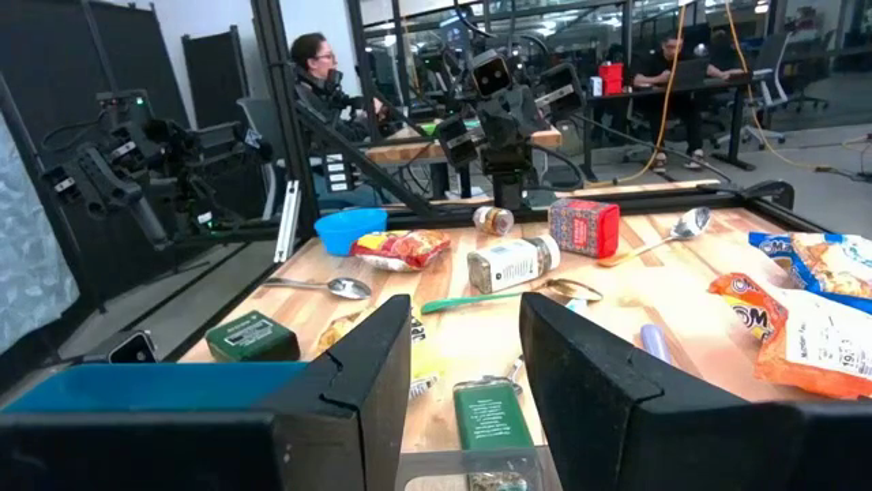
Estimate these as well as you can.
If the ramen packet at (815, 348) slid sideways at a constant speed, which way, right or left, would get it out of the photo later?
Left.
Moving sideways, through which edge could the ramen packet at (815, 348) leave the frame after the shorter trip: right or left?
Right.
